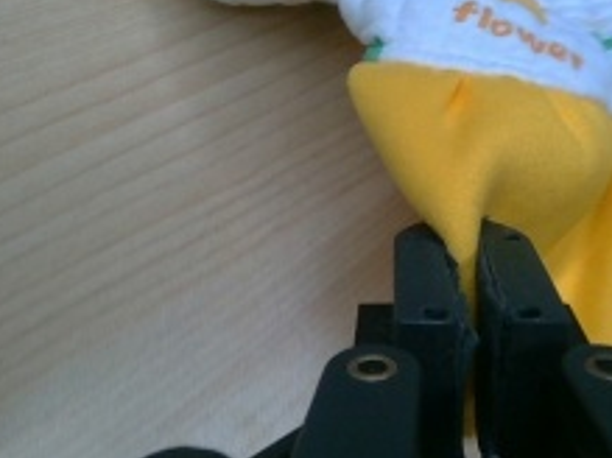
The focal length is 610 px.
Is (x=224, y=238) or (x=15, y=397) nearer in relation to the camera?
(x=15, y=397)

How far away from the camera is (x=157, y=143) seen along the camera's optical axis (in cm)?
17.8

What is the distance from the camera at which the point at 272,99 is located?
0.618 feet

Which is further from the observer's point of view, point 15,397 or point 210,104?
point 210,104

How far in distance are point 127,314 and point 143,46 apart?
0.09 m

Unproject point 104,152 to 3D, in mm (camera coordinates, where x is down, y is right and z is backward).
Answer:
(-21, -54, -176)

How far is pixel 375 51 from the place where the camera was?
4.99 inches

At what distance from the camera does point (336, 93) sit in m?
0.19

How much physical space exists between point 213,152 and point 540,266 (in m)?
0.11

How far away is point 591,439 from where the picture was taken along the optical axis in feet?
0.19

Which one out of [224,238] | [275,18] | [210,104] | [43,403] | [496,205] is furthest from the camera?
[275,18]

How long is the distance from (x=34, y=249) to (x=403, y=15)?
0.11m

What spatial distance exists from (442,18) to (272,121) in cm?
6.9

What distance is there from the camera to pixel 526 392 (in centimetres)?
7.4

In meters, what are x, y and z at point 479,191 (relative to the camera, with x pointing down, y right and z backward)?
(-0.007, 0.030, -0.103)

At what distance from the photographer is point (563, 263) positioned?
5.12 inches

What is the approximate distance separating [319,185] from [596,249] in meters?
0.08

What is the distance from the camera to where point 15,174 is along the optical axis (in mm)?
171

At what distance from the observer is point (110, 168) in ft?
0.57

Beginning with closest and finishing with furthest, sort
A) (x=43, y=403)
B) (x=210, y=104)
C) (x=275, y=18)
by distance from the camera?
(x=43, y=403)
(x=210, y=104)
(x=275, y=18)

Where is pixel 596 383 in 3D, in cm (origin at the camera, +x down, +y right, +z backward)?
(1.7, 3.2, -6.3)

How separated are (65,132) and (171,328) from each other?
0.07m

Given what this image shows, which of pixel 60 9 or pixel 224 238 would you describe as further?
pixel 60 9
